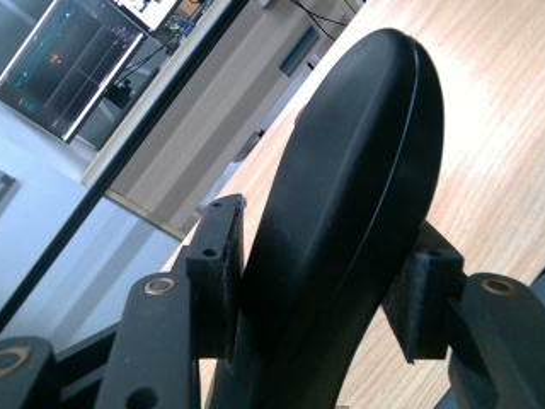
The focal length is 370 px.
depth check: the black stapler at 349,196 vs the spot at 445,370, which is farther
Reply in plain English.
It's the spot at 445,370.
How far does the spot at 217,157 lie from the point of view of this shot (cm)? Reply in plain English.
153.7cm.
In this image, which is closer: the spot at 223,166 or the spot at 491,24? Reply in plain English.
Closer: the spot at 491,24
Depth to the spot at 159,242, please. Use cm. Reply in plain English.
149.2cm from the camera.
